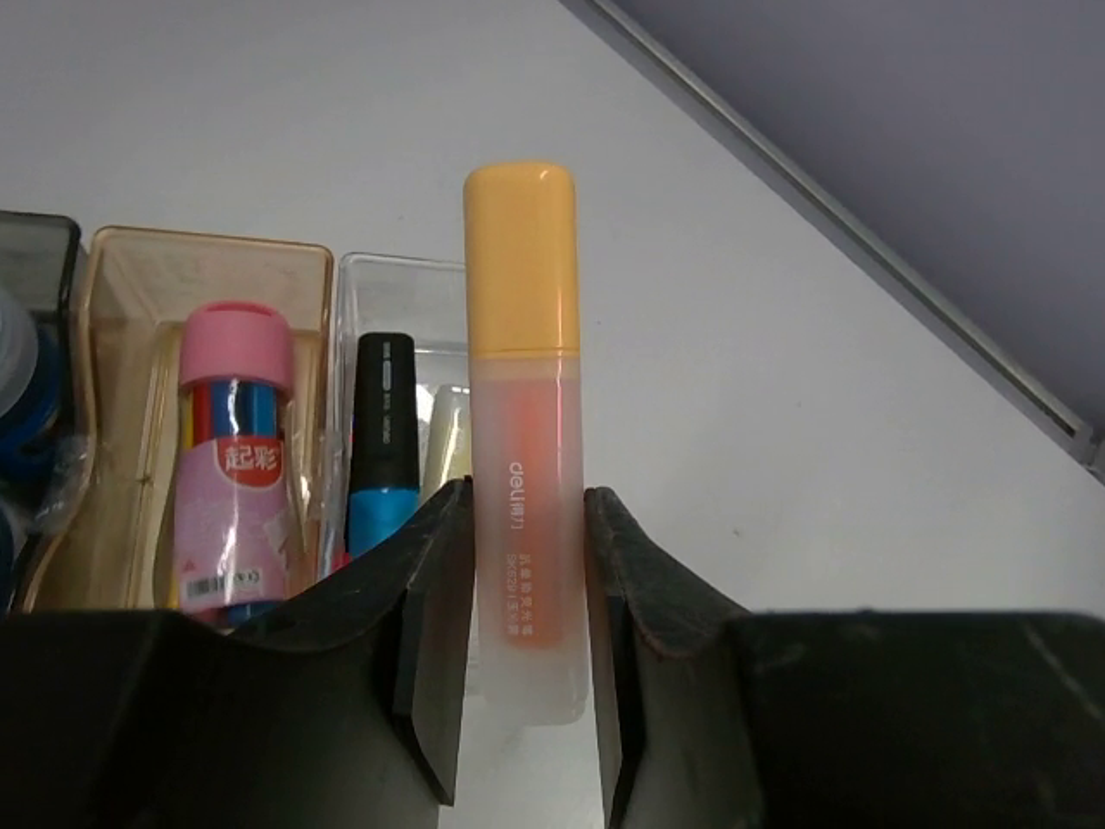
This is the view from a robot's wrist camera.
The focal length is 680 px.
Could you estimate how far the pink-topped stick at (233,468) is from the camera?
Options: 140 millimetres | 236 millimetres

236 millimetres

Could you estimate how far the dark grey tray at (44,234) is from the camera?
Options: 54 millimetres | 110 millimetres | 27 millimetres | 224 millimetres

224 millimetres

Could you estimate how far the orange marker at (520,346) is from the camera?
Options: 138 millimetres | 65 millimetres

138 millimetres

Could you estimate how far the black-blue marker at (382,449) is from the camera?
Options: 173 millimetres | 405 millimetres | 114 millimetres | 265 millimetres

265 millimetres

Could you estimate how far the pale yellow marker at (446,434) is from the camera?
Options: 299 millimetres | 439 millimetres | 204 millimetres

299 millimetres

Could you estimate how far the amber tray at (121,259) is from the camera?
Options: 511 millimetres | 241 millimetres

241 millimetres

